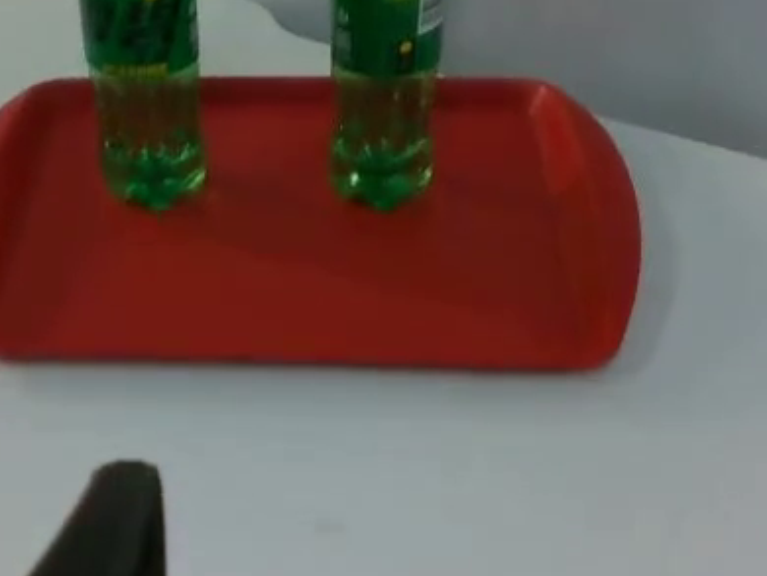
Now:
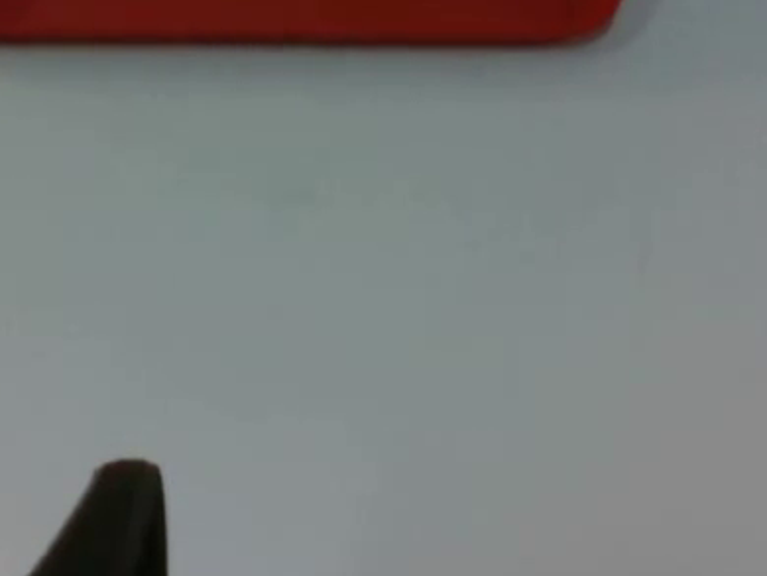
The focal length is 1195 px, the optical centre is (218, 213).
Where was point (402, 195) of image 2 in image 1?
[423, 528]
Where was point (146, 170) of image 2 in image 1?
[172, 497]
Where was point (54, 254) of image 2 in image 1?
out of view
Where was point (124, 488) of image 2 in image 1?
on the gripper
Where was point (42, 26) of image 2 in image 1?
[74, 347]
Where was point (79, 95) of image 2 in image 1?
[108, 416]
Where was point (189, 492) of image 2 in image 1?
out of view
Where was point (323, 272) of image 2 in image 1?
out of view
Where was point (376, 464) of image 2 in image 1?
out of view
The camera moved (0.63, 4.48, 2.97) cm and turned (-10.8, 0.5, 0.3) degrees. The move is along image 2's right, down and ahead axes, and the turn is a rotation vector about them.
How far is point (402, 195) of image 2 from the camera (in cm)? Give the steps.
In image 1: (423, 528)
Lens distortion: small
Corrected for the turn = (423, 528) rotated by (10.8, -0.5, -0.3) degrees = (407, 295)
Disparity in y = 295 - 195 = 100 px
Pixels from centre = 295 - 213 = 82 px
Depth = (focal length × move down - pixels from centre × move ahead) / disparity = (1195 × 4.48 - 82 × 2.97) / 100 = (5353.6 - 243.54) / 100 = 5110.06 / 100 = 51.1 cm
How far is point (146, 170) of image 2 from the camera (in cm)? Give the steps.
In image 1: (172, 497)
Lens distortion: small
Corrected for the turn = (172, 497) rotated by (10.8, -0.5, -0.3) degrees = (164, 267)
Disparity in y = 267 - 170 = 97 px
Pixels from centre = 267 - 213 = 54 px
Depth = (focal length × move down - pixels from centre × move ahead) / disparity = (1195 × 4.48 - 54 × 2.97) / 97 = (5353.6 - 160.38) / 97 = 5193.22 / 97 = 53.5 cm
